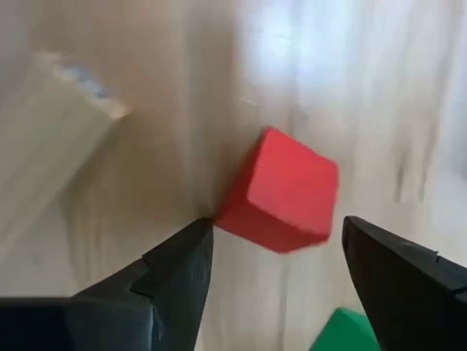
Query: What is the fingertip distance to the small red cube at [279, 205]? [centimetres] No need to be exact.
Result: 2 centimetres.
